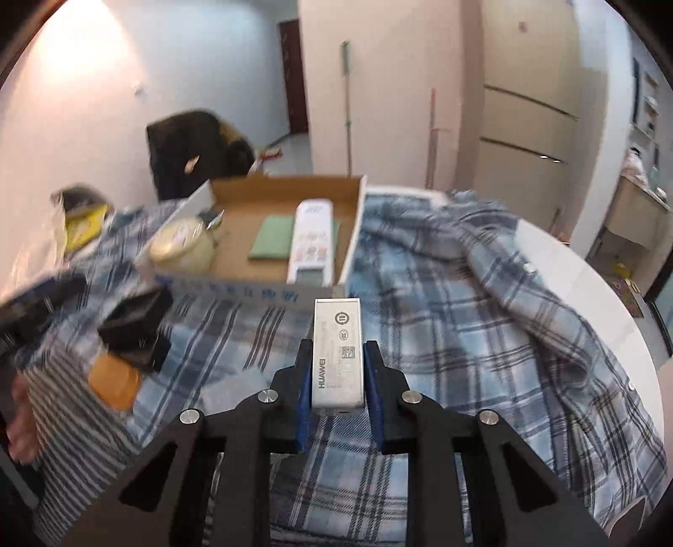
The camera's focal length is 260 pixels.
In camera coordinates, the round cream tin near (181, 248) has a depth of 8.8 inches.
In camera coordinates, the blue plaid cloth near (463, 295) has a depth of 8.8 inches.
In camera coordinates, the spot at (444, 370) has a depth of 6.6 inches.
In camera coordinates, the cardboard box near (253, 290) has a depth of 8.3 inches.
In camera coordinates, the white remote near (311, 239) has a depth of 10.1 inches.
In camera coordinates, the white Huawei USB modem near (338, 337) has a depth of 4.1 inches.
